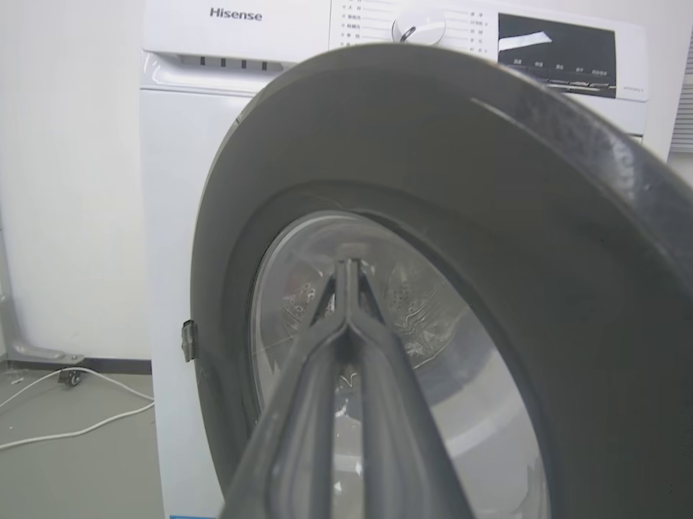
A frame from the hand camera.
The spot at pixel x=99, y=256 lies at roughly 102 centimeters from the camera.
The spot at pixel x=36, y=479 and the spot at pixel x=1, y=66 differ in depth, and the closer of them is the spot at pixel x=36, y=479.
Judging by eye, the spot at pixel x=147, y=78 is 37 centimeters from the camera.
From the lens, the spot at pixel x=6, y=437 is about 85 centimeters away.
The real-world distance between the spot at pixel x=1, y=66 and the spot at pixel x=119, y=397 is approximately 94 centimeters.
